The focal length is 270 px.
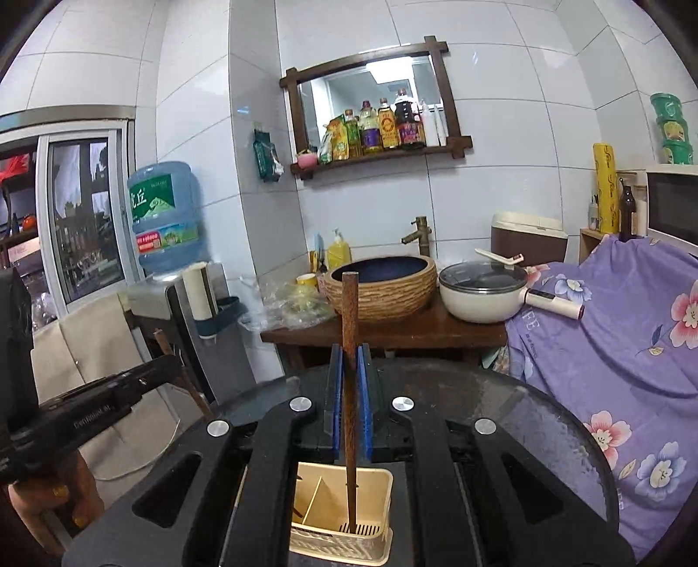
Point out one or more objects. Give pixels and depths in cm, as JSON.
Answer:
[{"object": "lidded white pan", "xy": [480, 290], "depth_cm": 65.4}, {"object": "woven-look basin", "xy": [384, 284], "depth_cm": 75.5}]

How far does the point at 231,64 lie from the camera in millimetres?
700

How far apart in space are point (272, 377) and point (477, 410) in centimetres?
87.1

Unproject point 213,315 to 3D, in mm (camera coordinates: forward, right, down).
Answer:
(783, -434, 108)

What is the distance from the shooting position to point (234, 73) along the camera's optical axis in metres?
0.726

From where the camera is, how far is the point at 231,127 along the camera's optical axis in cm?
76.5

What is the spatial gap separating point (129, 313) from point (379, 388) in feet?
3.789

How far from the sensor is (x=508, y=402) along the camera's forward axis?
41.1 centimetres

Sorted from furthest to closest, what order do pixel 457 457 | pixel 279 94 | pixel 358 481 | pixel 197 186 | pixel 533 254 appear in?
pixel 279 94 > pixel 197 186 > pixel 533 254 > pixel 358 481 > pixel 457 457

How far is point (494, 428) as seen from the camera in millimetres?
61

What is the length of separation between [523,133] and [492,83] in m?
0.256

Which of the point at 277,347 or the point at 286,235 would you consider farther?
the point at 286,235

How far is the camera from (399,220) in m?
1.103

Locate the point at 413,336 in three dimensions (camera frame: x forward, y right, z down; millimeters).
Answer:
(729, 181, 152)

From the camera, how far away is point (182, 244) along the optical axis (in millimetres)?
798

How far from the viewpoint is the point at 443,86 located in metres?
0.828

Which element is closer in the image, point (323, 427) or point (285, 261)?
point (323, 427)

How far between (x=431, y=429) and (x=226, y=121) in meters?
1.037
